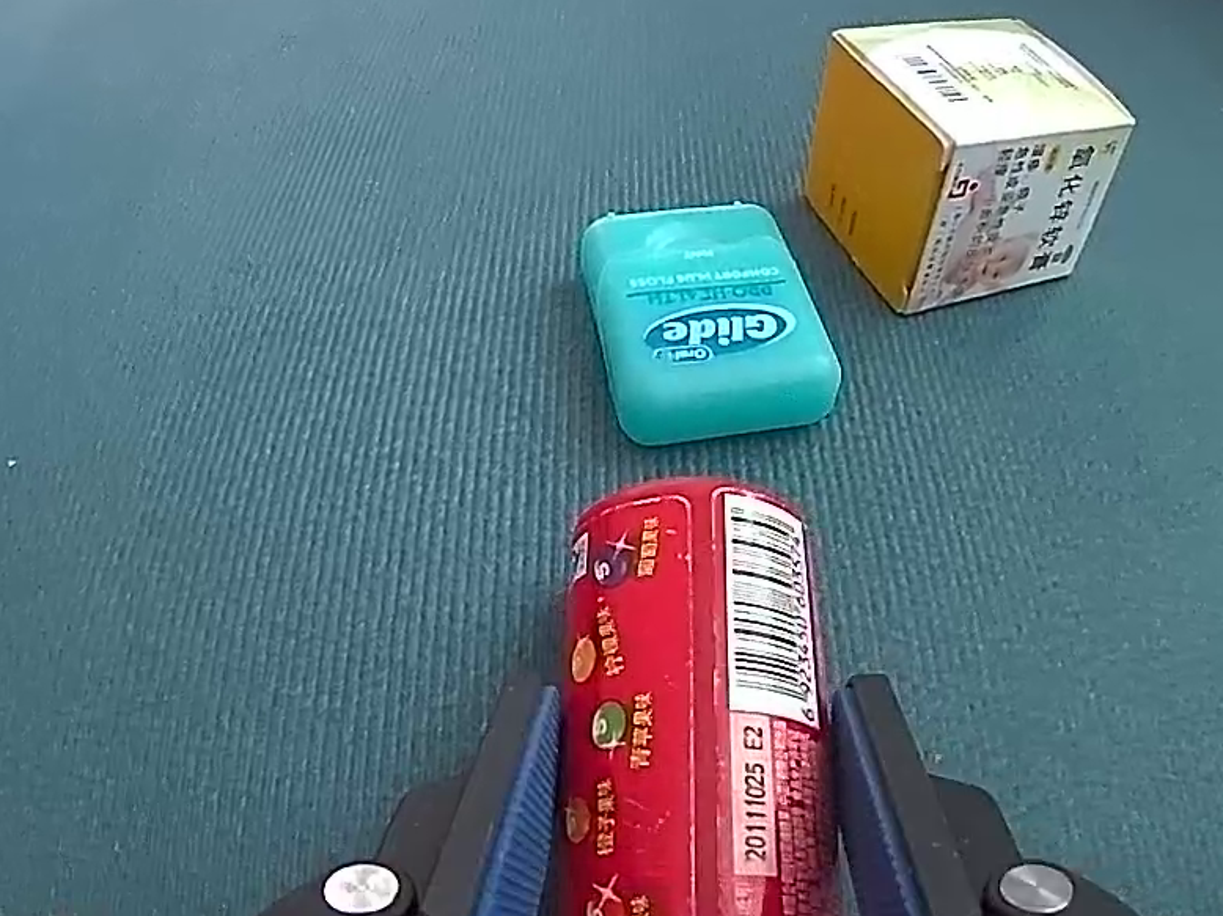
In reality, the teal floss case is four centimetres wide.
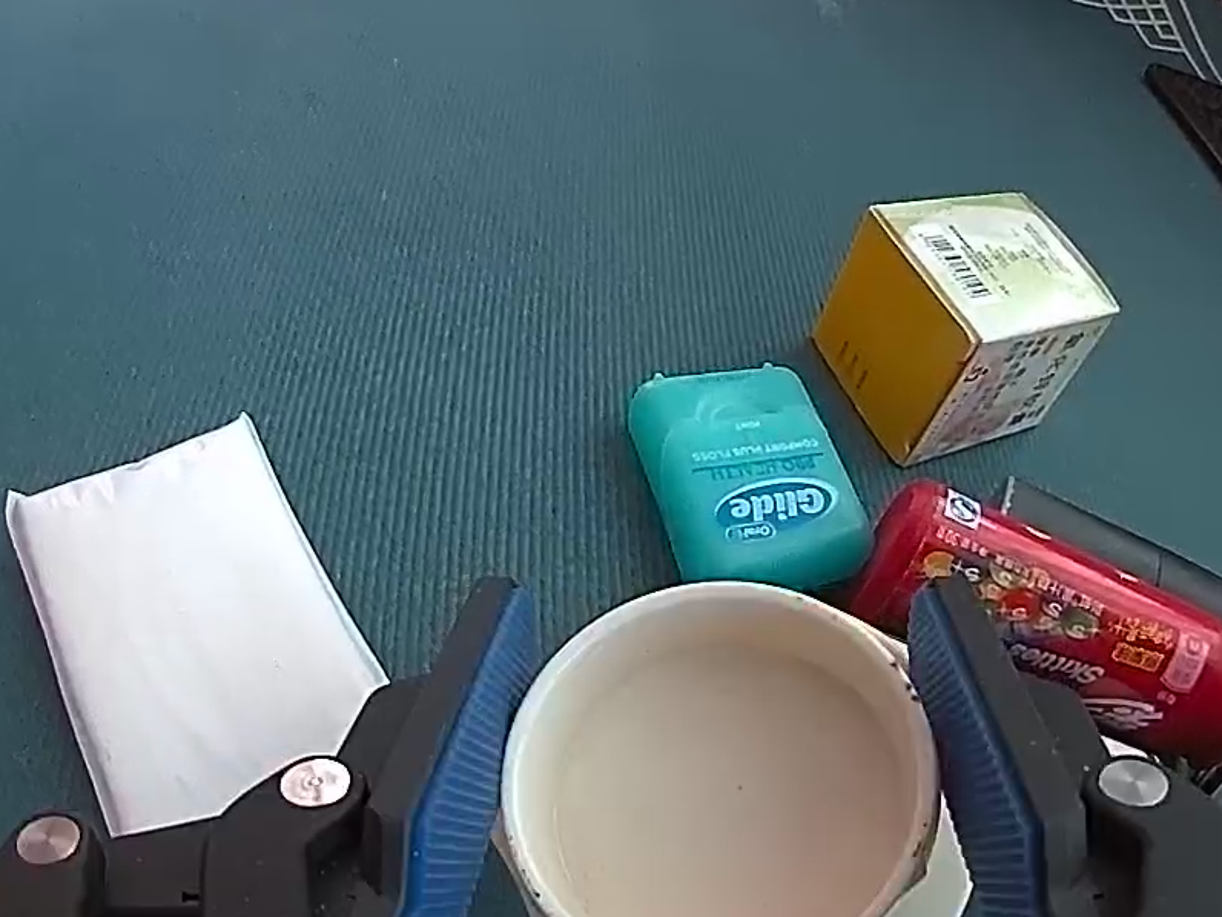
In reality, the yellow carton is seven centimetres wide.
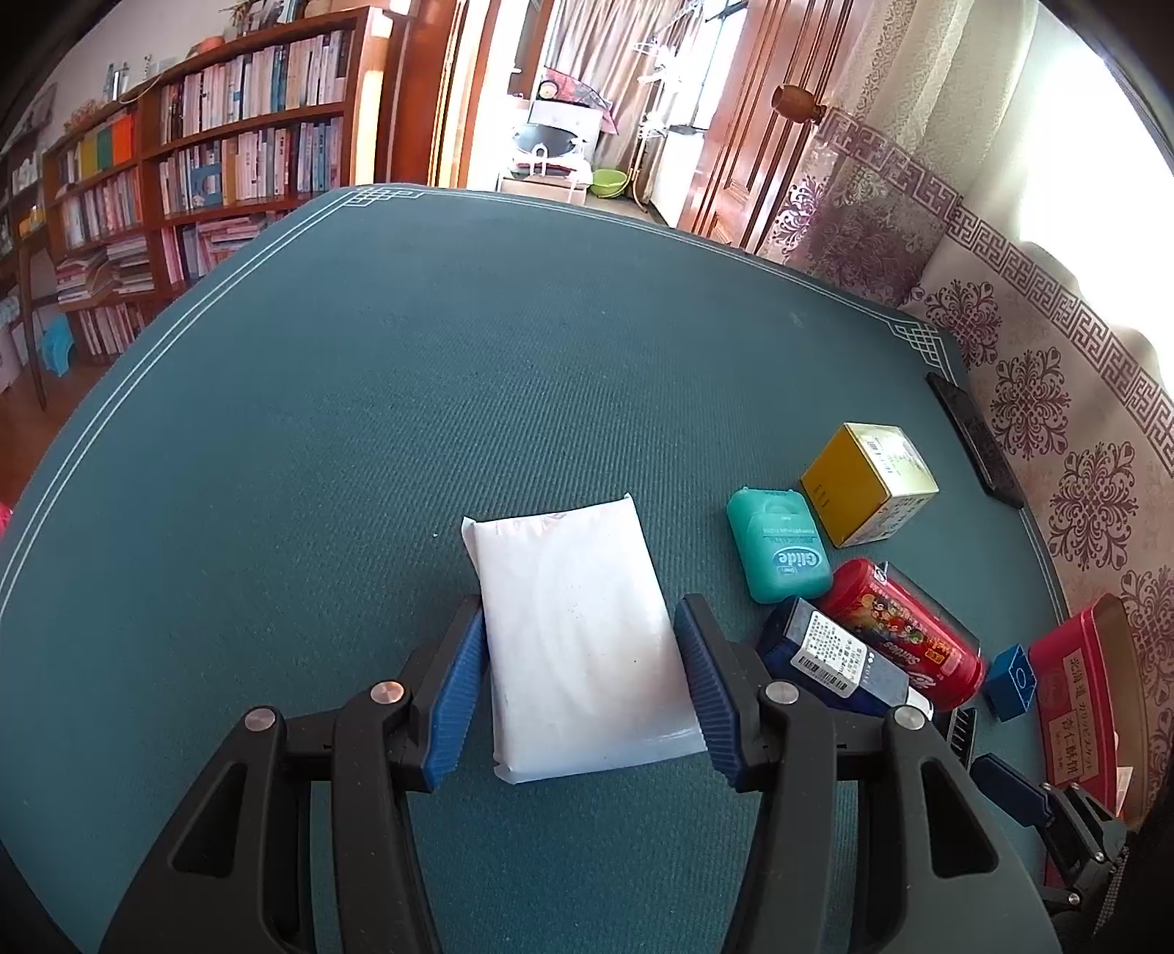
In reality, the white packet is five centimetres wide.
